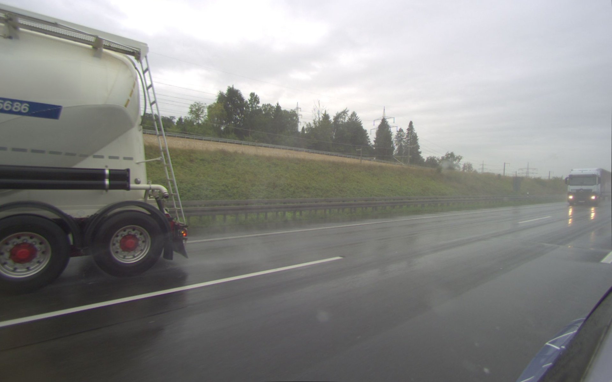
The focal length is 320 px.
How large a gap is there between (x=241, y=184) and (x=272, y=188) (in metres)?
1.91

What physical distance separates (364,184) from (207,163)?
12451 mm

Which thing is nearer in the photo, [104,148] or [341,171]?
[104,148]

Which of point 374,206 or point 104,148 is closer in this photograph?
point 104,148

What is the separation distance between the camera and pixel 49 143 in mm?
4556

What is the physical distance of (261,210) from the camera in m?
13.4

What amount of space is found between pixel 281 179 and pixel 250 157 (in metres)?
3.11

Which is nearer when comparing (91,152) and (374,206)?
(91,152)

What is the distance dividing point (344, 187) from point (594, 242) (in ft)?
50.9

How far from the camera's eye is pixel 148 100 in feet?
17.4

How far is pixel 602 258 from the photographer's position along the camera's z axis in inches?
261

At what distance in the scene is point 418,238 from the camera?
8.84 m

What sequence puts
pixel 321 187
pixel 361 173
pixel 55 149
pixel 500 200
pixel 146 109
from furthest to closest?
pixel 500 200
pixel 361 173
pixel 321 187
pixel 146 109
pixel 55 149

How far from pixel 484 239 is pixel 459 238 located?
63 cm

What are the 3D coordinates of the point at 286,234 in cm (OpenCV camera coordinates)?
(-48, 142, 988)

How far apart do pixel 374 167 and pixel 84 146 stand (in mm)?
28711

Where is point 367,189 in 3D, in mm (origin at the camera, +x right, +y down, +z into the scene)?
(4984, 153, 24144)

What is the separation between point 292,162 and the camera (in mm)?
24016

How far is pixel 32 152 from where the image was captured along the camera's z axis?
4.43m

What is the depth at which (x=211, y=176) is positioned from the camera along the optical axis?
56.5 feet

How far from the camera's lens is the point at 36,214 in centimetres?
465

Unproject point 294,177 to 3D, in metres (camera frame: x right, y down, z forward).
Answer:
(-0.53, -0.67, 21.34)

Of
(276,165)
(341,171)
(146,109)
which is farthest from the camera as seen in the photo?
(341,171)
